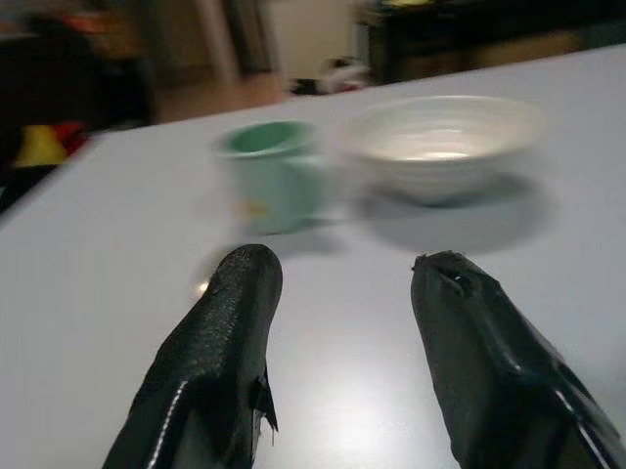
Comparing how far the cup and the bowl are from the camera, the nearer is the cup.
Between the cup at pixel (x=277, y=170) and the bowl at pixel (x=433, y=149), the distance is 176 millimetres.
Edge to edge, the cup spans 68 millimetres.
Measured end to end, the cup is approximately 103 millimetres.
